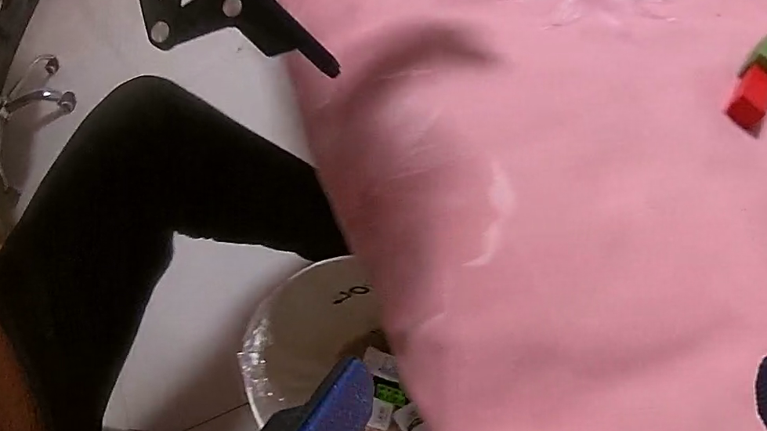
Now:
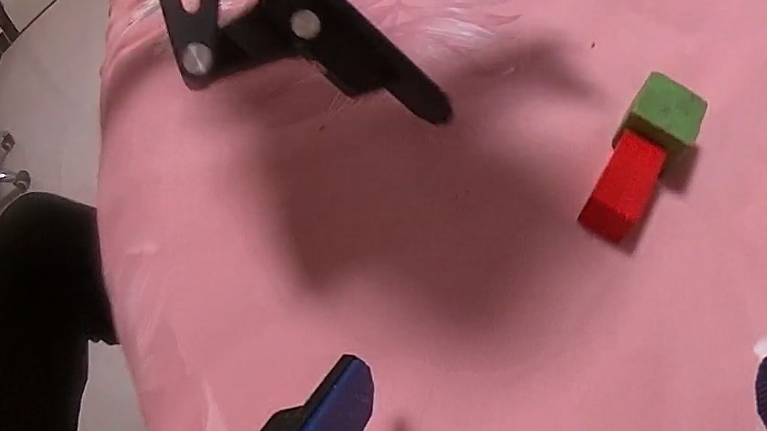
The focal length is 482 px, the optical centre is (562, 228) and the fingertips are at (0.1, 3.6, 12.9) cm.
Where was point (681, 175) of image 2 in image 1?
out of view
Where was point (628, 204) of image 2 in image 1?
[759, 105]
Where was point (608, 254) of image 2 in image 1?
[742, 134]
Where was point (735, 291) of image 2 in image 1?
out of view
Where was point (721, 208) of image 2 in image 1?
out of view
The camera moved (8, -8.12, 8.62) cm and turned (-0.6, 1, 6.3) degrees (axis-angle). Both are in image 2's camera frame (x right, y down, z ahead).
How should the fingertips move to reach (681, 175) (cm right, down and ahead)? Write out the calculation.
Same point in image 1: out of view, so can't triangulate
Estimated depth ~ 20.9 cm
Right of the camera ~ 5.3 cm
Down from the camera ~ -2.4 cm
Offset = (right, down, depth) - fingertips = (5.3, -2.4, 20.9) - (0.1, 3.6, 12.9) = (5.2, -6.0, 8.0) cm
Would the fingertips close on that exact spot? no
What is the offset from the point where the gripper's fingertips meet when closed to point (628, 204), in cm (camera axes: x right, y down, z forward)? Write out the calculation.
Same point in image 1: (759, 105)
Lens distortion: too large to triangulate
Estimated depth ~ 18.1 cm
Right of the camera = (x - centre x) * depth / focal length = (628 - 562) * 18.1 / 482 = 2.5 cm
Down from the camera = (y - centre y) * depth / focal length = (204 - 228) * 18.1 / 482 = -0.9 cm
Offset = (right, down, depth) - fingertips = (2.5, -0.9, 18.1) - (0.1, 3.6, 12.9) = (2.4, -4.5, 5.2) cm
Would the fingertips close on that exact spot? no
